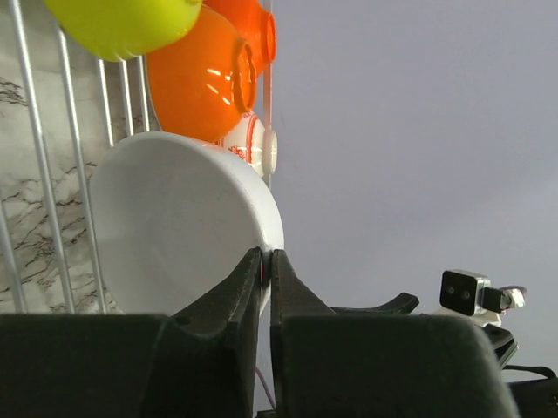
1. What distance separates the point at (x=397, y=13) from the point at (x=442, y=53)? Report lengths in centimeters. Round it. Answer in JSON.
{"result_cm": 13}
2. Using depth, how far is the point at (x=172, y=131) from the point at (x=206, y=185)? Report lengths in centimeters. Round it. Answer in JSON.
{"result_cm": 11}
3. farther from camera: the point at (x=172, y=131) or the point at (x=477, y=176)? Answer in JSON.
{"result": "point at (x=477, y=176)"}
4. Say the depth of the point at (x=385, y=257). Report lengths in centimeters. Round it. Answer in JSON.
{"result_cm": 75}
5. Work out how far the point at (x=271, y=229) is from the camera's viewpoint. Report lengths in centimeters. Round it. Answer in JSON.
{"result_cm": 15}
6. Could you estimate how far the point at (x=442, y=53) is from the camera? Report lengths in centimeters. Round it. Answer in JSON.
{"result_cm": 70}
